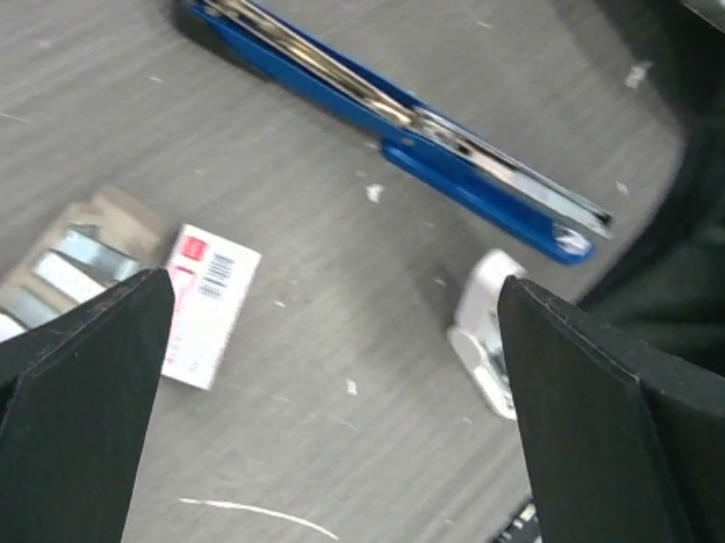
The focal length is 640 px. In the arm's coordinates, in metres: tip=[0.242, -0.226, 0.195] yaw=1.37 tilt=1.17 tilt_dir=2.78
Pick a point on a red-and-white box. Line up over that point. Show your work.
Red-and-white box: pixel (208, 267)
Spot straight below the gripper: (210, 331)
Offset right in the picture ≈ -0.002 m
Offset up in the picture ≈ 0.030 m
Picture right, in the arm's axes = (cos(yaw), sin(yaw)) = (cos(1.37), sin(1.37)) = (0.199, 0.980)
Picture up, in the arm's axes = (-sin(yaw), cos(yaw)) = (-0.980, 0.199)
Move = offset right · picture right + offset up · picture up = -0.002 · (0.199, 0.980) + 0.030 · (-0.980, 0.199) = (-0.030, 0.004) m
Goal = tip + move = (0.242, -0.226) + (-0.030, 0.004) = (0.212, -0.222) m
Distance to move = √((-0.030)² + 0.004²) = 0.030 m
Already lined up (within 0.02 m)? 0.030 ≥ 0.02, so no
